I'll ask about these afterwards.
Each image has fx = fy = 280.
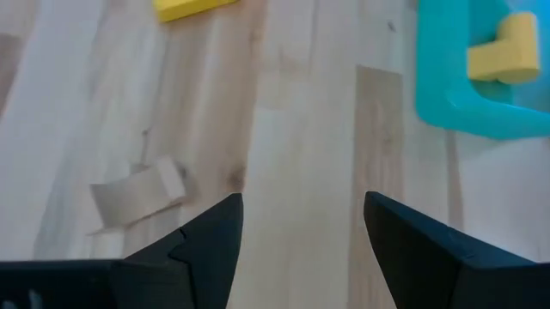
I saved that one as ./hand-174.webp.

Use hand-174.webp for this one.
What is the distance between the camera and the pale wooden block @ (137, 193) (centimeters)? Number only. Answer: 19.8
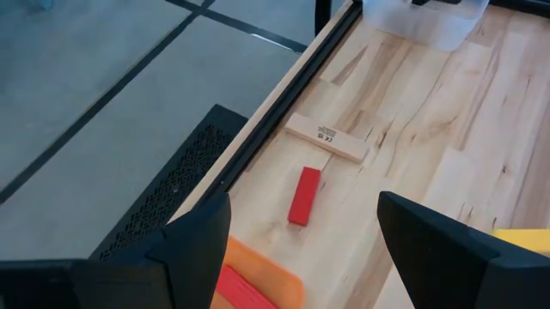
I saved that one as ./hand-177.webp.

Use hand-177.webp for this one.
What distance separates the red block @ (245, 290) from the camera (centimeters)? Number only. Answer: 31.6
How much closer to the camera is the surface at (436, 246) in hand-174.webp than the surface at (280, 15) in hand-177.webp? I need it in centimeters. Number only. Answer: 178.8
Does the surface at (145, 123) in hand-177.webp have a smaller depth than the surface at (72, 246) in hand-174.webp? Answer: No
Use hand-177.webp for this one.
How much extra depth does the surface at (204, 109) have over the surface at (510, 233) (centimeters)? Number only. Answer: 121.7
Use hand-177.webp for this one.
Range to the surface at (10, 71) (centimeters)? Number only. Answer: 181.6
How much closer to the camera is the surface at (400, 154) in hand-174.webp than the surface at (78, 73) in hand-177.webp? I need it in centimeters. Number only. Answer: 151.7
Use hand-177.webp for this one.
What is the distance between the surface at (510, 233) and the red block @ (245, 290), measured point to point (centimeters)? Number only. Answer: 30.9
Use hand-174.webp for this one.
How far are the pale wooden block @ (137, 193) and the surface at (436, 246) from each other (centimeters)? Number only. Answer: 19.1
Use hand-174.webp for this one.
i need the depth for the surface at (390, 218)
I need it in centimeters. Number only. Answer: 8.5
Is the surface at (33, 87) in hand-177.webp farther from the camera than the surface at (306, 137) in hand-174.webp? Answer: Yes
